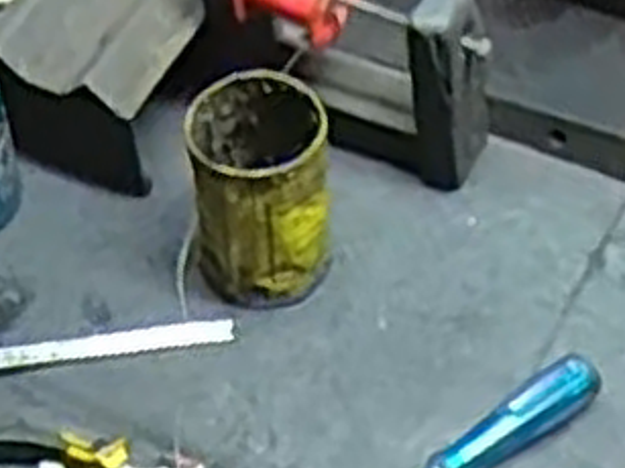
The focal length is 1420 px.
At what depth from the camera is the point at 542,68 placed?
114.0 centimetres

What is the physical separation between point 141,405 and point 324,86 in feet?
0.73

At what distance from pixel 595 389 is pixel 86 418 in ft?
0.89

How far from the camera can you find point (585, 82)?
1143mm

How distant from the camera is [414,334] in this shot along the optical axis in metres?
0.80

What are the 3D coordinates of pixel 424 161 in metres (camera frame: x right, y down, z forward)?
(0.064, -0.042, 0.832)

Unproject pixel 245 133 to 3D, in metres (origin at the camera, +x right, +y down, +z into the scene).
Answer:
(-0.038, -0.057, 0.799)

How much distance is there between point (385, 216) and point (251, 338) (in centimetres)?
11.7

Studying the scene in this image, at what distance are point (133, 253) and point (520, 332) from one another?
0.749ft

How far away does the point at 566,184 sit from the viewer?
0.87 meters

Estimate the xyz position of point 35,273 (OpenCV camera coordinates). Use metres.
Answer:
(-0.164, 0.023, 0.832)

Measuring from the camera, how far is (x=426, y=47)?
766mm

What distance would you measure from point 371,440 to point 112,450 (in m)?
0.14

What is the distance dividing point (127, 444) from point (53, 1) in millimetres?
290

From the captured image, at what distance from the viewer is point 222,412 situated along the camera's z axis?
2.493ft

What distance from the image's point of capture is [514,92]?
110.1 cm

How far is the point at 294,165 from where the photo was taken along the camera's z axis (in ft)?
2.44

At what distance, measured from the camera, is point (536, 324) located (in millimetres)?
808
